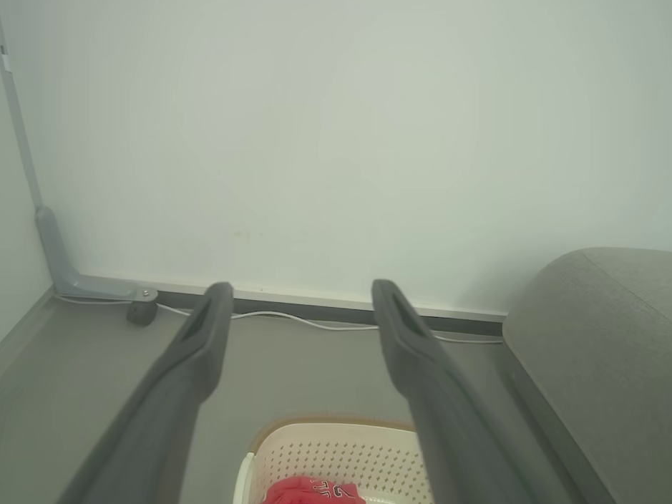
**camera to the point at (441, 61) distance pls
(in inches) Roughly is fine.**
~24 inches

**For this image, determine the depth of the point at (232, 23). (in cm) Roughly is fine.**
~55 centimeters

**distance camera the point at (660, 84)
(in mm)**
~653 millimeters

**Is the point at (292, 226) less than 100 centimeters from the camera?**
yes

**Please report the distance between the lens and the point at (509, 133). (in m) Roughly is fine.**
~0.68 meters

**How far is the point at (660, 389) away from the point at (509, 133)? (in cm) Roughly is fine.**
~47 centimeters

